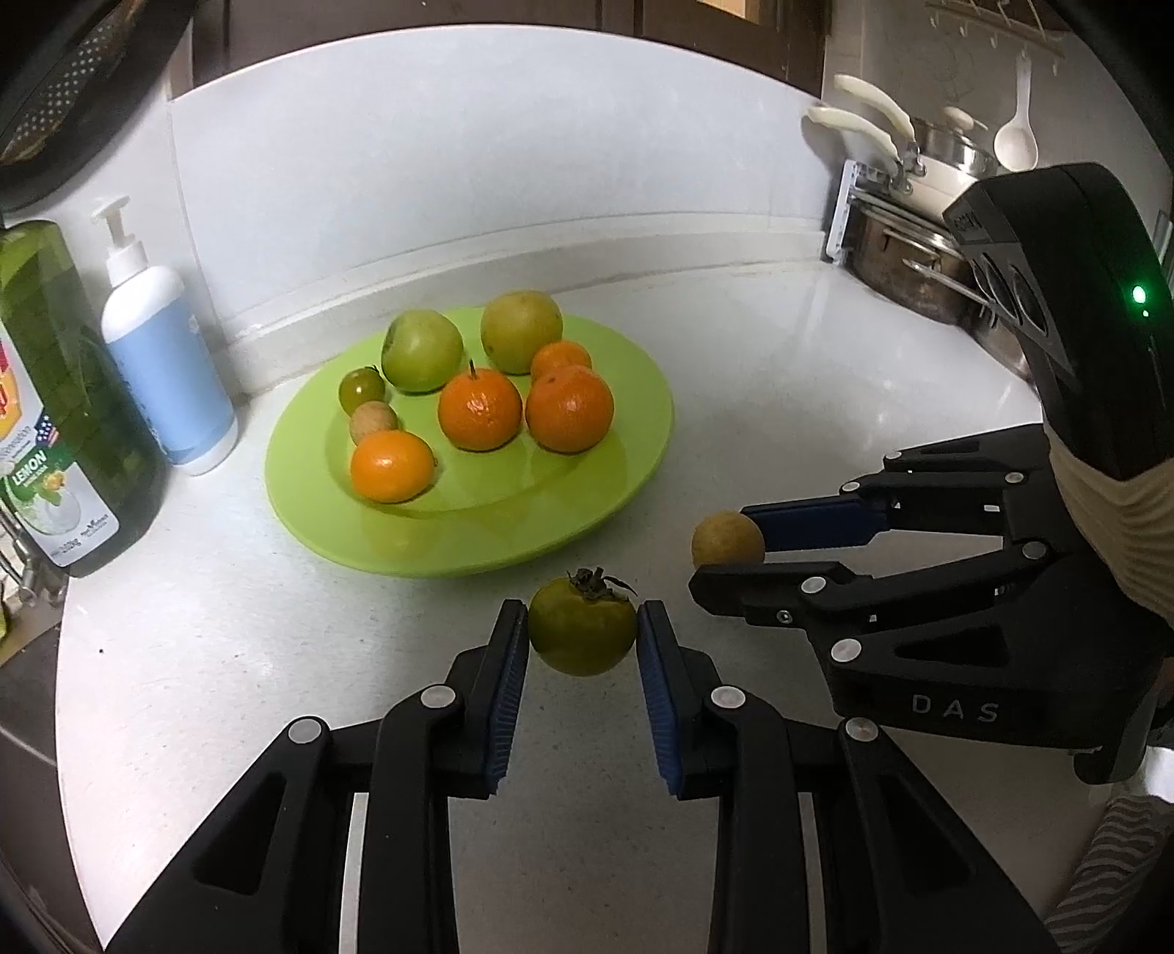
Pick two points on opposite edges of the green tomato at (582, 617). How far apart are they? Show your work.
Physical span: about 2.9 cm
Edges: (580, 568), (585, 676)
Apparent span = sqrt((585 - 580)^2 + (676 - 568)^2) = 108 px
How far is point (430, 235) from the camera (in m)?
0.29
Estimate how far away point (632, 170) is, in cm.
33.4
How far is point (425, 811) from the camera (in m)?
0.05
